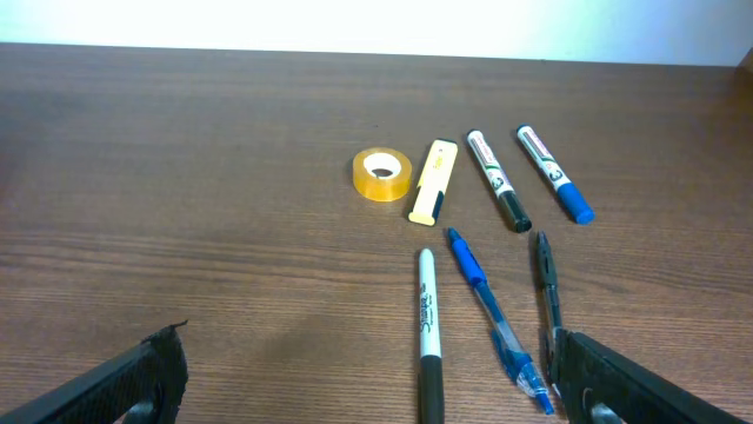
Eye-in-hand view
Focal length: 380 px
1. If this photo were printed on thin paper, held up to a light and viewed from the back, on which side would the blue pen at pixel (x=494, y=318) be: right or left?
left
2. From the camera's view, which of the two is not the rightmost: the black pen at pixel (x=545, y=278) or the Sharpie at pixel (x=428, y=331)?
the Sharpie
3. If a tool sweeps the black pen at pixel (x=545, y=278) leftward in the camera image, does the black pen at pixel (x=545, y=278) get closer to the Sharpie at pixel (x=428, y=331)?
yes
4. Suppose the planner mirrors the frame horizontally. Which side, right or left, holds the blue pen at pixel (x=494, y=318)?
left
